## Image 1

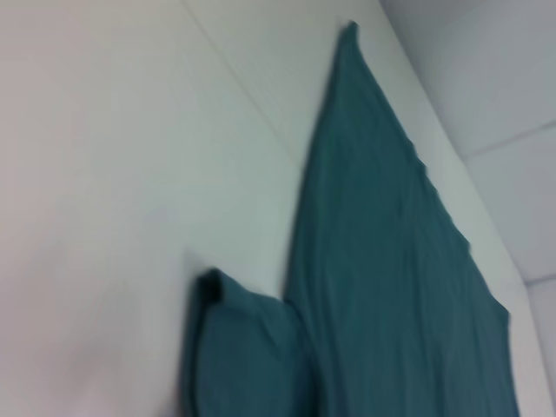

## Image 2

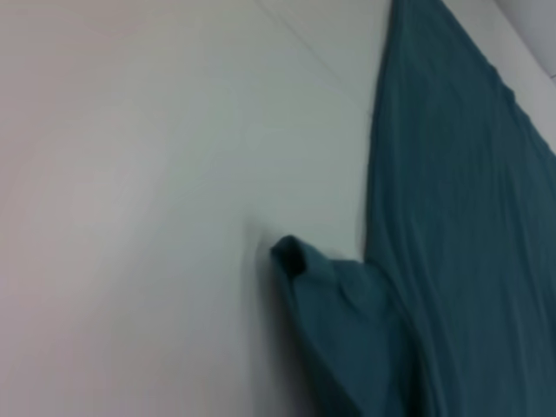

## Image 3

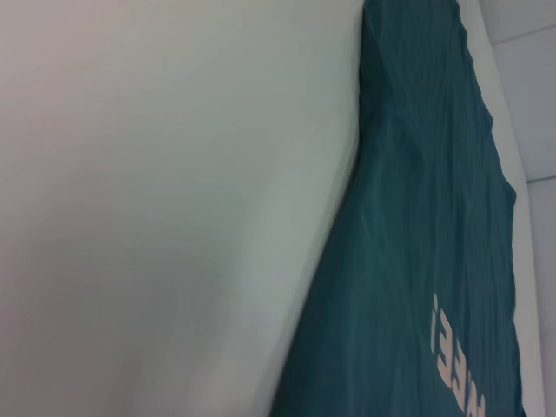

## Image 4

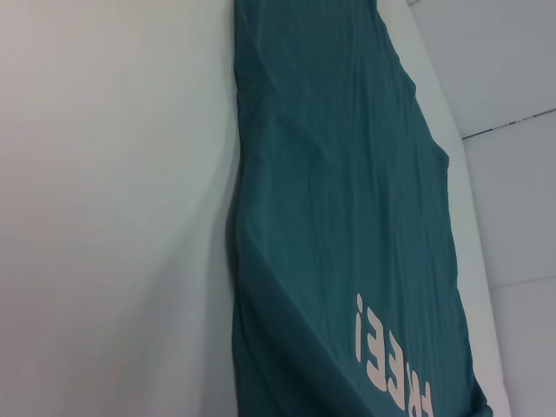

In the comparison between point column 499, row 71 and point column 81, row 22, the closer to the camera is point column 81, row 22.
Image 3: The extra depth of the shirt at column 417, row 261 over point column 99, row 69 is 226 mm.
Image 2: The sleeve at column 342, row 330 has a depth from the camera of 240 mm.
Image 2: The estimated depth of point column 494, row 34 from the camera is 739 mm.
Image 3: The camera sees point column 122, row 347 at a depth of 137 mm.
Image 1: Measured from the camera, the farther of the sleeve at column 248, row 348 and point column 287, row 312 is point column 287, row 312.
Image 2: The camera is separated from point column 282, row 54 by 304 mm.
